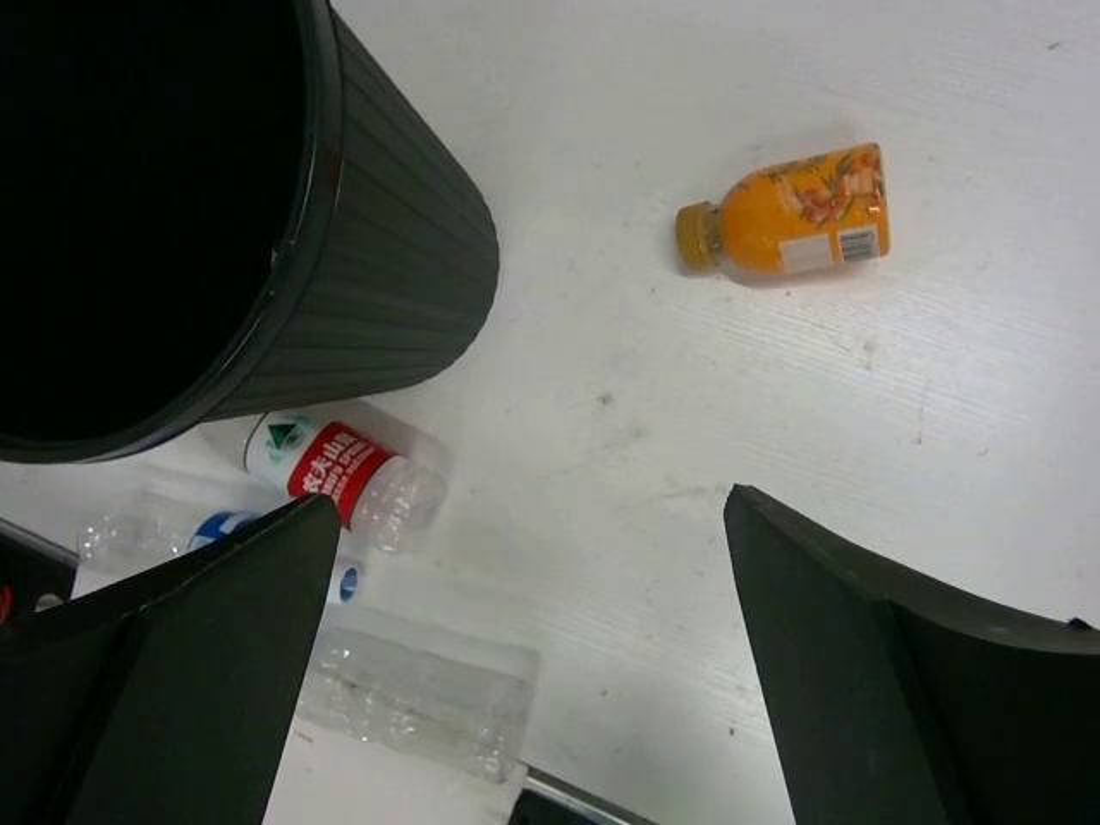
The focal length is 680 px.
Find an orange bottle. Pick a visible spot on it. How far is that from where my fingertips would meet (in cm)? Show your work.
Where the fingertips would meet: pixel (529, 505), depth ~ 14.9 cm
Orange bottle: pixel (812, 213), depth ~ 37.4 cm
Forward = object depth - fingertip depth = 37.4 - 14.9 = 22.5 cm
Right of the fingertips ~ 14.8 cm
Down from the fingertips ~ -13.2 cm
Straight-line distance = sqrt(forward**2 + right**2 + down**2) = sqrt(22.5**2 + 14.8**2 + (-13.2)**2) = 30.0 cm
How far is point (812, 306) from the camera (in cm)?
43.8
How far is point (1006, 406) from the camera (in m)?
0.415
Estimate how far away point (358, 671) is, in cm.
51.5
